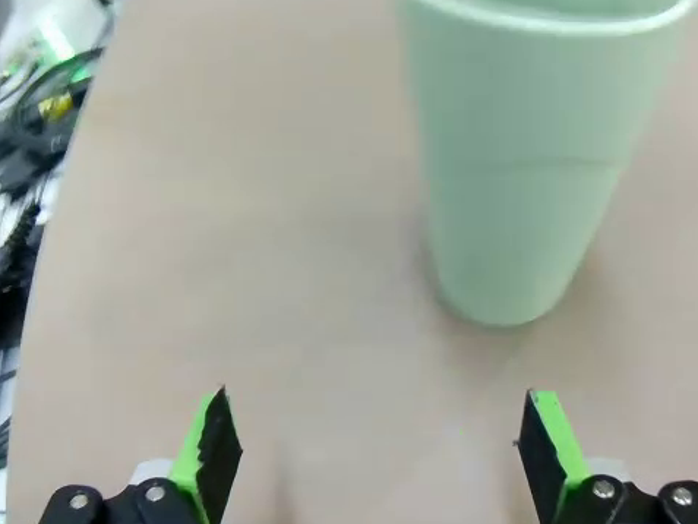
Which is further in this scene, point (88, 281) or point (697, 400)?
point (88, 281)

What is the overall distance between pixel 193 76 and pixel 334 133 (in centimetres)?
14.3

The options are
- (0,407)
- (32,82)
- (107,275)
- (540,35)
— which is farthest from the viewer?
(32,82)

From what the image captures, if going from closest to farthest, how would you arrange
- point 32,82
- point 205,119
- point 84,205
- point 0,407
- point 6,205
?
point 84,205, point 205,119, point 0,407, point 6,205, point 32,82

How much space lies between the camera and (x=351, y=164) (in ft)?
0.994

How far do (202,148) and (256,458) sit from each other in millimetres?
203

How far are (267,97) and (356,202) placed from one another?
12.0 centimetres

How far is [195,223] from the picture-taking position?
0.297 meters

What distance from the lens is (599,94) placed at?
0.373 ft

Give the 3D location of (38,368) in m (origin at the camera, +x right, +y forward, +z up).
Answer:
(-0.174, 0.259, -0.060)

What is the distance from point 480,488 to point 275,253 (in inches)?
6.06

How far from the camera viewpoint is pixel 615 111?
0.120 metres

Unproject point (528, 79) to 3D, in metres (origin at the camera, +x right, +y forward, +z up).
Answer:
(0.042, 0.114, 0.042)

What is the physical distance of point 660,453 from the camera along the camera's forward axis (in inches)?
7.42

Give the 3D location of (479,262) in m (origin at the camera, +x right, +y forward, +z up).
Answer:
(0.049, 0.196, 0.000)

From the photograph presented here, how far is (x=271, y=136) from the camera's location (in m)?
0.327

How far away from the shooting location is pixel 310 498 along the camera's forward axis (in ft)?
0.674

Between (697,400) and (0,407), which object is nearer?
(697,400)

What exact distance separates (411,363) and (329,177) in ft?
0.399

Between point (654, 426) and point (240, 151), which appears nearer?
point (654, 426)

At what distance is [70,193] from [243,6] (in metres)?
0.231

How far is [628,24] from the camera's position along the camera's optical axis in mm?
98

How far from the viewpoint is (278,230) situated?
28.4cm
